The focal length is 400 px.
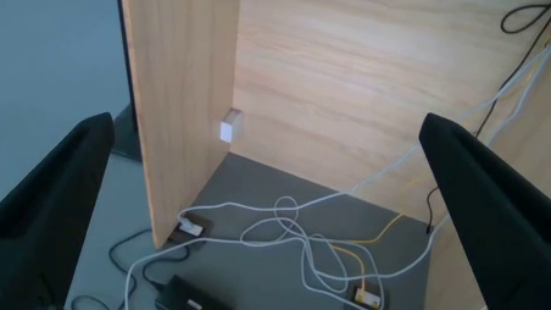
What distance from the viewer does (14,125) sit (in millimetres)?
1442

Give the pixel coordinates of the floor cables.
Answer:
(307, 250)

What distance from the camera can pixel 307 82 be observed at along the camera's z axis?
3.821 feet

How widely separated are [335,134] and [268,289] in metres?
0.496

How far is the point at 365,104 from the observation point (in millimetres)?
1157

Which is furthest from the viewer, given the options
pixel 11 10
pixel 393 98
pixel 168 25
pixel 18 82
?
pixel 11 10

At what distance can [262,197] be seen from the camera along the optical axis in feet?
4.380

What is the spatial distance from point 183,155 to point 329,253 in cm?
52.6

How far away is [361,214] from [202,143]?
55.8 cm

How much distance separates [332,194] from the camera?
53.67 inches

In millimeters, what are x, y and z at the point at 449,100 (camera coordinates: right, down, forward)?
(447, -142, 1072)

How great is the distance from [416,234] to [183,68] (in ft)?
2.880

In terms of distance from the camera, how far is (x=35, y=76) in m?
1.632

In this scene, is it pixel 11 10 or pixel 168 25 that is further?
pixel 11 10

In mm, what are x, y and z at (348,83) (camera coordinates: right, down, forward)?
(201, -199, 1130)

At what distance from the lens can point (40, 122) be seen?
4.807 ft

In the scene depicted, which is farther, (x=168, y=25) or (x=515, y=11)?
(x=515, y=11)

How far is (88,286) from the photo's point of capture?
3.494ft
